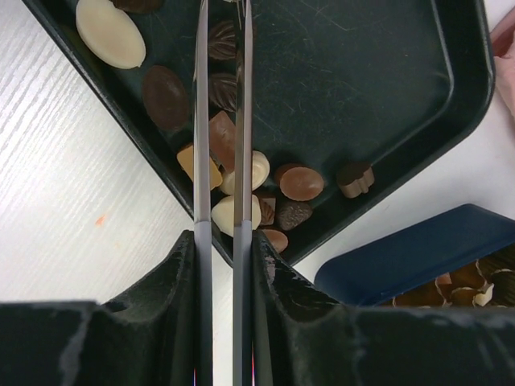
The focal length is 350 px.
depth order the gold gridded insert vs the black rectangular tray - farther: the gold gridded insert
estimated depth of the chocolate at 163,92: 195 millimeters
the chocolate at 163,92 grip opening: 24 millimeters
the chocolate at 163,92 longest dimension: 37 millimeters
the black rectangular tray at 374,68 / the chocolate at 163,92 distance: 155 millimeters
